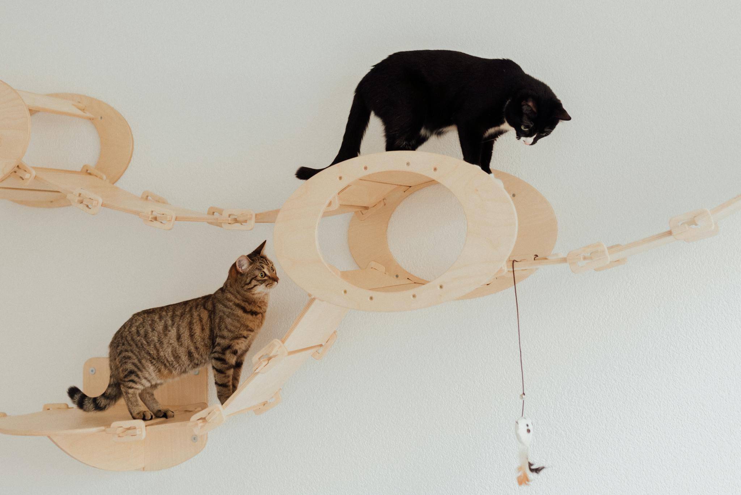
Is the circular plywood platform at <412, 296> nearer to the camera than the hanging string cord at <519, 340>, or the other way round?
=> Pretty sure it's the circular plywood platform.
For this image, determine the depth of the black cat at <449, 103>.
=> Roughly 5.2 ft from the viewpoint.
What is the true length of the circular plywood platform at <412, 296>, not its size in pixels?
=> 1.5 ft or so.
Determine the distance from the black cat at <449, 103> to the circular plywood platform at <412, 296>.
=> The distance is about 1.4 ft.
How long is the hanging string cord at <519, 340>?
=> My estimate is 1.2 ft.
